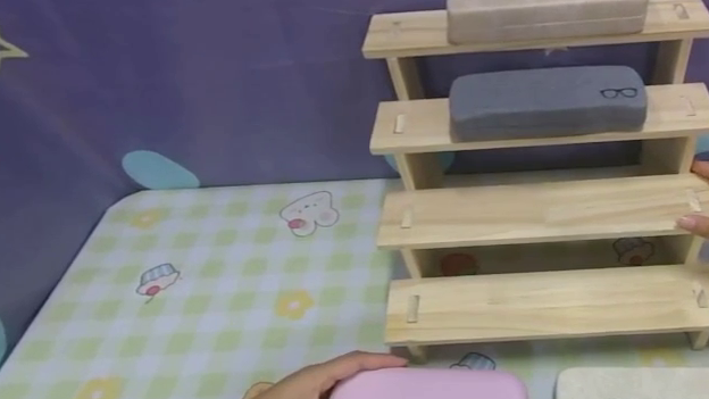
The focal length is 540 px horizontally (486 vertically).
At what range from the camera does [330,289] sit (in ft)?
1.92

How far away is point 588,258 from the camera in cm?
52.0

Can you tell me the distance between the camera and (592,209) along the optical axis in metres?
0.42

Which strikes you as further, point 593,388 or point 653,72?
point 653,72

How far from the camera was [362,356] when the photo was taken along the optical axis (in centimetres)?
46.6

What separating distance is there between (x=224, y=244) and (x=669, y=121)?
1.621 ft

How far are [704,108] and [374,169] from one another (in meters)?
0.36

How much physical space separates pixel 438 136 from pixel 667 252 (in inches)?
10.79

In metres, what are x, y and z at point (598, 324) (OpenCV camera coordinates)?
(0.199, 0.118, 0.421)

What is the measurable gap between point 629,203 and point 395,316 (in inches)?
9.08

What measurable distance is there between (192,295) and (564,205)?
401 millimetres

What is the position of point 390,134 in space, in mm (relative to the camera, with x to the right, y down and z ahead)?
(30, -61, 468)

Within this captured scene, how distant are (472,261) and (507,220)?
12.2 cm

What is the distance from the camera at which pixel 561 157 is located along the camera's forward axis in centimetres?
60.5

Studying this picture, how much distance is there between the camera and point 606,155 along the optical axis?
58.2 centimetres

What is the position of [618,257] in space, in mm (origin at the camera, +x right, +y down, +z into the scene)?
(265, 67, 510)

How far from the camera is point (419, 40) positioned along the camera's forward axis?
18.43 inches

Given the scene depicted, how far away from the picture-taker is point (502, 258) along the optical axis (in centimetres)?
55.6

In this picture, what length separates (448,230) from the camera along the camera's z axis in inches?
17.70

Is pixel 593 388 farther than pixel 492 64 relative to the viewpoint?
No
